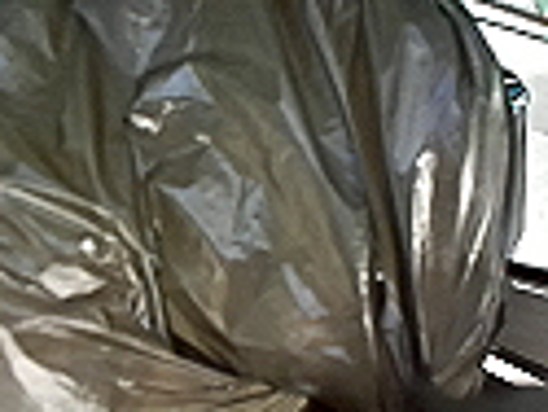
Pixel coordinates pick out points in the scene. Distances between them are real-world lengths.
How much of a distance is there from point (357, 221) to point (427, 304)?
0.037 metres

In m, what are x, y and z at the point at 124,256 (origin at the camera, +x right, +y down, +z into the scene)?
(-0.054, 0.018, 0.146)

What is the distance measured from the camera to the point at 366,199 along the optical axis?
12.9 centimetres

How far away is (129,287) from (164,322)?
1.8 cm

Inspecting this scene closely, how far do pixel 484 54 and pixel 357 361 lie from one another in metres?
0.118

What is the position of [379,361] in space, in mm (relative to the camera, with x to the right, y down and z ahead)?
(35, 51, 129)

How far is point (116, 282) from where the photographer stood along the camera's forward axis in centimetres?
14.7

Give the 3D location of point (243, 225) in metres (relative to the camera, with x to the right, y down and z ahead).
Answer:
(-0.010, 0.007, 0.135)

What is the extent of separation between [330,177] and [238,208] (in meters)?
0.033

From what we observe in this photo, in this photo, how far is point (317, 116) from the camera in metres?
0.132

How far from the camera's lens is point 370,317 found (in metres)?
0.128

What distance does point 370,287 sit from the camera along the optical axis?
0.128m

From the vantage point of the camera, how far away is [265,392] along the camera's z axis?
138 mm

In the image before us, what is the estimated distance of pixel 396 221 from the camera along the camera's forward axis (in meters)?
0.128

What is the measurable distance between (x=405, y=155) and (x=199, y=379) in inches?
4.14

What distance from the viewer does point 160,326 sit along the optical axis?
0.146 metres

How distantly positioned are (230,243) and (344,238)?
0.039 meters

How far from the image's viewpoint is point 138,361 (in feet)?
0.474
